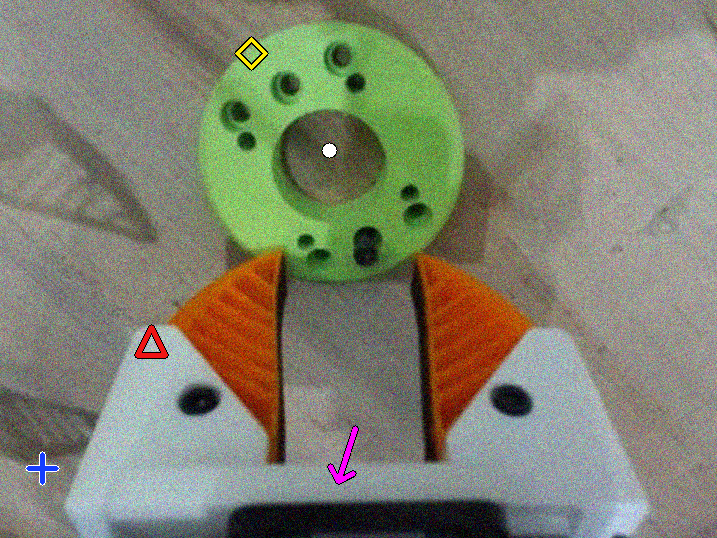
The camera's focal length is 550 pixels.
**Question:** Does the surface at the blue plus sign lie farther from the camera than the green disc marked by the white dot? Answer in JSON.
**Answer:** {"result": true}

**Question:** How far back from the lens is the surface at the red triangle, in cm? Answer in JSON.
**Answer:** {"result_cm": 13.7}

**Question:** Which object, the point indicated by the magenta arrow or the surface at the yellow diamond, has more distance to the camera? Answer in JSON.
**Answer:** {"result": "surface at the yellow diamond"}

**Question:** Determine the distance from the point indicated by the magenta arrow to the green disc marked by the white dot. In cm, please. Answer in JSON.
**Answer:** {"result_cm": 12.5}

